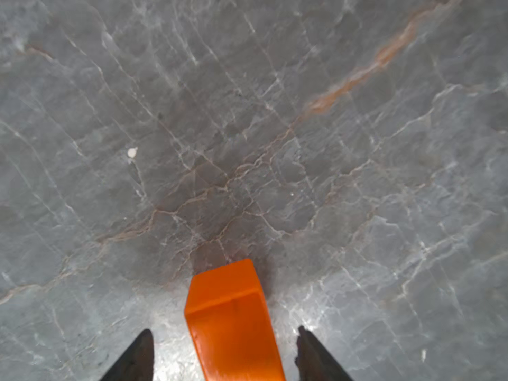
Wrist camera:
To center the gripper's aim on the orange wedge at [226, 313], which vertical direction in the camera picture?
up
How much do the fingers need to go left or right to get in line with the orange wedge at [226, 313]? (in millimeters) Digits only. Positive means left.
+2
